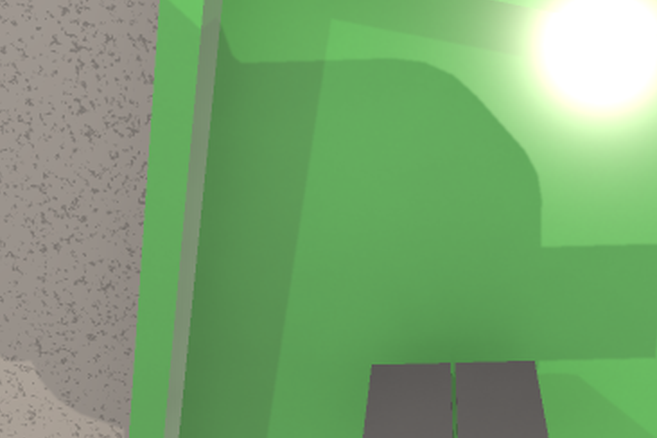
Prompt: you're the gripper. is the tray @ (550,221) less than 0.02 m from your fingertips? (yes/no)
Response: no

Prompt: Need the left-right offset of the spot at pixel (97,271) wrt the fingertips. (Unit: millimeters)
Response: left: 64 mm

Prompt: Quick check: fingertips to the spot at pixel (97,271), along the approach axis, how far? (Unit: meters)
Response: 0.009 m

